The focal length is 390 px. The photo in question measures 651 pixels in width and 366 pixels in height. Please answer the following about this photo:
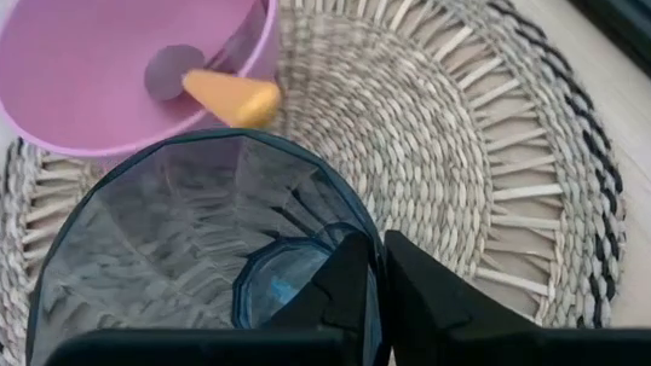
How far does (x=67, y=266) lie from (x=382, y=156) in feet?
0.535

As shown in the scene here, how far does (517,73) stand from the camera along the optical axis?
22.9 cm

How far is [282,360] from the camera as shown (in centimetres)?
3.6

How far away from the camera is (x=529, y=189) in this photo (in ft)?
0.667

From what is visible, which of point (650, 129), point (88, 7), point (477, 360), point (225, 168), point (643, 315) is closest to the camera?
point (477, 360)

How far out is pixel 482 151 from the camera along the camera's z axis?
0.216m

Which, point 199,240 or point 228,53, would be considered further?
point 228,53

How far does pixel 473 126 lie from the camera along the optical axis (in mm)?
223

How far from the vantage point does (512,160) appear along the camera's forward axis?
0.696 ft

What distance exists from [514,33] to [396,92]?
0.269ft

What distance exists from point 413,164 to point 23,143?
10.55 inches

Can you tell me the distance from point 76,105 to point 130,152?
90mm

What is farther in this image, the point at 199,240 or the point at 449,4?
the point at 449,4

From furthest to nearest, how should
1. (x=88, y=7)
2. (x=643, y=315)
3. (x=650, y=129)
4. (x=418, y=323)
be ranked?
(x=88, y=7), (x=650, y=129), (x=643, y=315), (x=418, y=323)

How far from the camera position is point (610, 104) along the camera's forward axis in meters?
0.215

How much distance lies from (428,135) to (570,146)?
7.4 centimetres

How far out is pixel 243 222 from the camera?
11.9 centimetres

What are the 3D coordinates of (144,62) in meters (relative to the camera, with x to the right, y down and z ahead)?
(-0.122, -0.081, 0.264)

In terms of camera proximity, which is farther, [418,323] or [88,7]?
[88,7]

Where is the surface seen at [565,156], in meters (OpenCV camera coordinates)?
(0.128, -0.014, 0.206)

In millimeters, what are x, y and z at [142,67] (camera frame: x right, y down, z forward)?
(-123, -78, 262)

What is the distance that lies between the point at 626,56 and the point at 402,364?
0.240 meters

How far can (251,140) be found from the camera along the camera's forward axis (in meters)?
0.104
